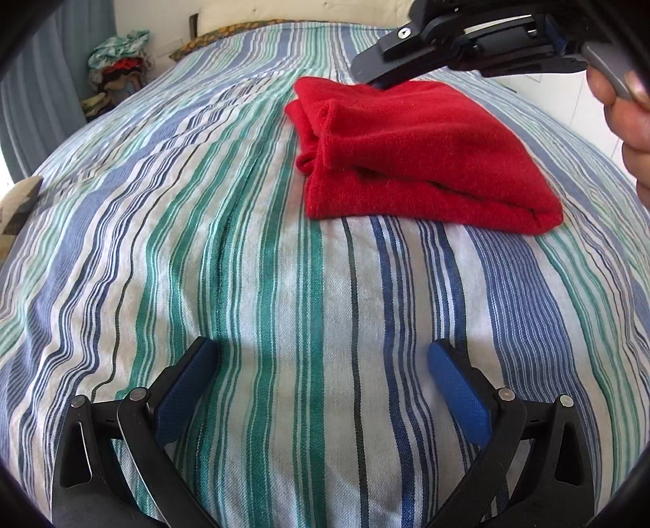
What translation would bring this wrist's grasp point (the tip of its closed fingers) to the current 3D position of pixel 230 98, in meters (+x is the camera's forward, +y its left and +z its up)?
(0.120, 0.116, 0.253)

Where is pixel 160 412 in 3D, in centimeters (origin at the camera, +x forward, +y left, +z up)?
(5.2, 4.6, -4.1)

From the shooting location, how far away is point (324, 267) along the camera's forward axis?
0.107 metres

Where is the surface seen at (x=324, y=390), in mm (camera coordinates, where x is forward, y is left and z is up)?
(82, -1, -43)

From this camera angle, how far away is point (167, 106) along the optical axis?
0.927 feet

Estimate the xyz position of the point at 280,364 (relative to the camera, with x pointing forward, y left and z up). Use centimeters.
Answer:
(8.7, 1.5, -3.5)

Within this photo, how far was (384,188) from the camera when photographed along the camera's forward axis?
0.409 feet

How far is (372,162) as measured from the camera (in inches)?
4.80

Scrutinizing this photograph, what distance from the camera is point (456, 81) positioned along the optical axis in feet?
1.563

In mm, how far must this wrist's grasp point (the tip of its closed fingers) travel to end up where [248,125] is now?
186

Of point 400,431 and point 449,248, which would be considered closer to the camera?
point 400,431

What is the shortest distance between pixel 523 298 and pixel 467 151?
91 millimetres

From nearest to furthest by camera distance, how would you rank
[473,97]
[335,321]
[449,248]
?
[335,321] < [449,248] < [473,97]

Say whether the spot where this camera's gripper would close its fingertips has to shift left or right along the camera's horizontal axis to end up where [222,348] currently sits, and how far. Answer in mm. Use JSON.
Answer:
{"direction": "left", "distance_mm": 39}

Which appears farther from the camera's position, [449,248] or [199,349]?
[449,248]

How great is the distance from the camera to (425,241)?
0.389 ft

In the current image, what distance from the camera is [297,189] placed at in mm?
136

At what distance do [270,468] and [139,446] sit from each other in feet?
0.150

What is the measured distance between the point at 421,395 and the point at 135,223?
180 millimetres

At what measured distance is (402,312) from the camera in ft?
0.324

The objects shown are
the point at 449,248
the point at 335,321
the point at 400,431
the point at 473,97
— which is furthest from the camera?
the point at 473,97

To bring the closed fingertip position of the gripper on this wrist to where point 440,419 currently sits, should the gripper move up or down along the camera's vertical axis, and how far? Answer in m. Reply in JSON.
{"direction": "down", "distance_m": 0.022}

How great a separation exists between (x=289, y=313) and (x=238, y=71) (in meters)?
0.832

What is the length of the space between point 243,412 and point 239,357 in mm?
22

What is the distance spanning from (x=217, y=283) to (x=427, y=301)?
0.302 feet

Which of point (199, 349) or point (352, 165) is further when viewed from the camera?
point (352, 165)

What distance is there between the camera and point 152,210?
131 millimetres
